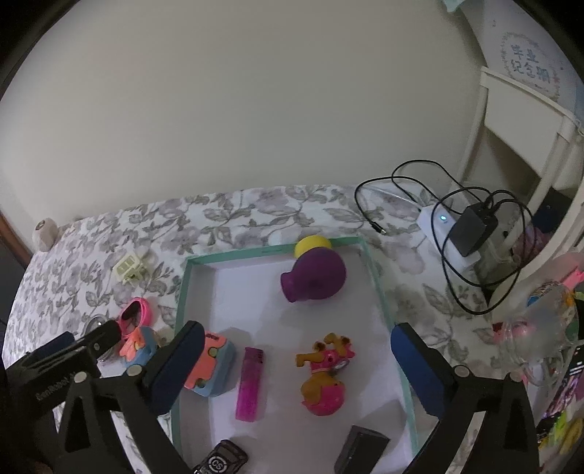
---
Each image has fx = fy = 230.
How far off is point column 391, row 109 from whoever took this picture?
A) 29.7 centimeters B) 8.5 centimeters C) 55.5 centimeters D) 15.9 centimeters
A

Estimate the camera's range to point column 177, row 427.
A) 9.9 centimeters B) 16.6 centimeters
B

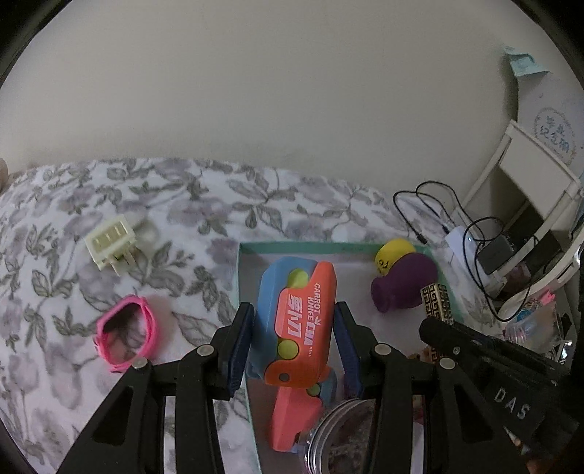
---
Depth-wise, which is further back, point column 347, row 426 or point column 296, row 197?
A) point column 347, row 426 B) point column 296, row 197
B

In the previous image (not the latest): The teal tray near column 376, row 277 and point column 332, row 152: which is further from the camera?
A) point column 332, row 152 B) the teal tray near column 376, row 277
A

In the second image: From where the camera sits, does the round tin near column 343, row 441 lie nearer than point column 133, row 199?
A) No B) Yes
B

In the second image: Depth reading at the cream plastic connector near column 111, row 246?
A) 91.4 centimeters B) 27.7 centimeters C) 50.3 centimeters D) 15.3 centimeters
D

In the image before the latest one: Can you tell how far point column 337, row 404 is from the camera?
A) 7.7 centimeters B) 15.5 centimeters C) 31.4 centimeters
B

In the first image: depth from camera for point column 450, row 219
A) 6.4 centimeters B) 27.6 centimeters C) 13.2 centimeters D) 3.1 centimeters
B

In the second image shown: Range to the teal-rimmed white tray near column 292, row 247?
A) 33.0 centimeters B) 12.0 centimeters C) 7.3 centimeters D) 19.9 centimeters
D

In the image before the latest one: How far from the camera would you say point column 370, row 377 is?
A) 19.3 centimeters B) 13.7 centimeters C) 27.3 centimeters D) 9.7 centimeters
A

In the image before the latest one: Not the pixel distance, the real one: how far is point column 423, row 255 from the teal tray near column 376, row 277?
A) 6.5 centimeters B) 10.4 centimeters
B

